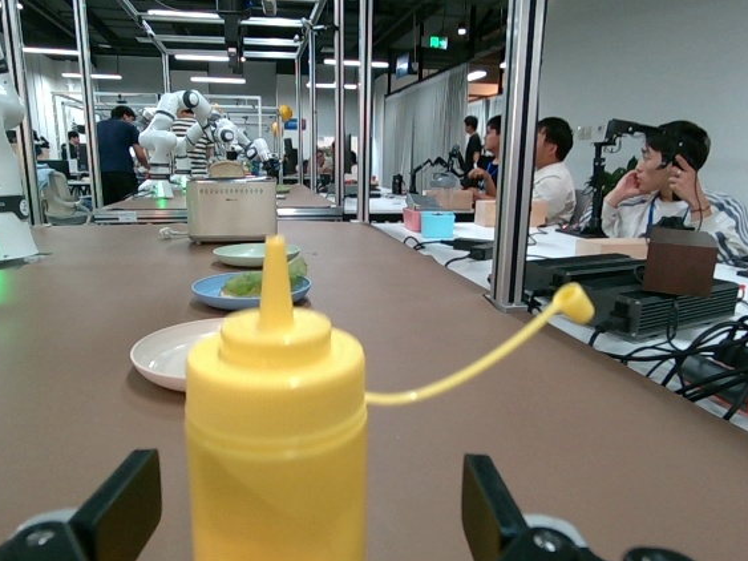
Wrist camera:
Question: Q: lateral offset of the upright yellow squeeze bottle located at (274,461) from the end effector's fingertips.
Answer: Best guess: 1.2 cm left.

